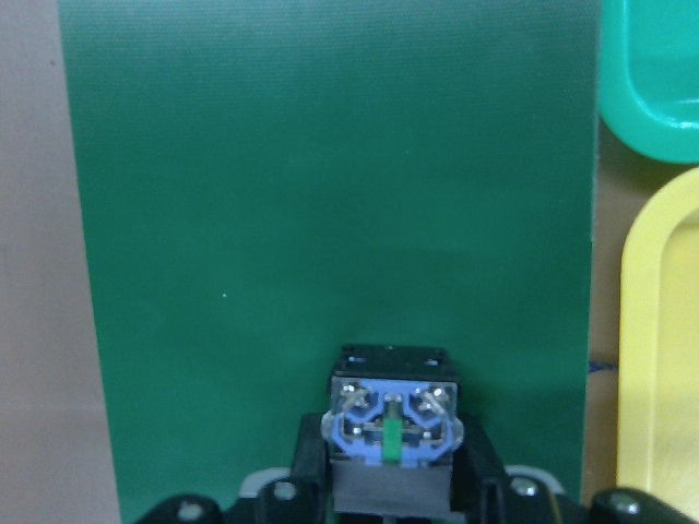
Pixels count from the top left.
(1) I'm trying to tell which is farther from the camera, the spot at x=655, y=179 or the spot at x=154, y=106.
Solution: the spot at x=655, y=179
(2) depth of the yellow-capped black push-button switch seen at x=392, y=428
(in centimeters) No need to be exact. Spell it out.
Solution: thirteen centimetres
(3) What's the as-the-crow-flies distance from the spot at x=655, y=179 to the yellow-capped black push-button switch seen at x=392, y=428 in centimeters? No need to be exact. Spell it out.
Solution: sixteen centimetres
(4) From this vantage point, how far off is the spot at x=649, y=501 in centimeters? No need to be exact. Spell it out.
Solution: ten centimetres
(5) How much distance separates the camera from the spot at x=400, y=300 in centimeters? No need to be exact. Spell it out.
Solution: fifteen centimetres
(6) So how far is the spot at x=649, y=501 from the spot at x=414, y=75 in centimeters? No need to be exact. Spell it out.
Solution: twelve centimetres
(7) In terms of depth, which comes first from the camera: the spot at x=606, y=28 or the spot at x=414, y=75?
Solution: the spot at x=414, y=75
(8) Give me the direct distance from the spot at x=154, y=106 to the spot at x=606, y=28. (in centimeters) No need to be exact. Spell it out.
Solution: fifteen centimetres
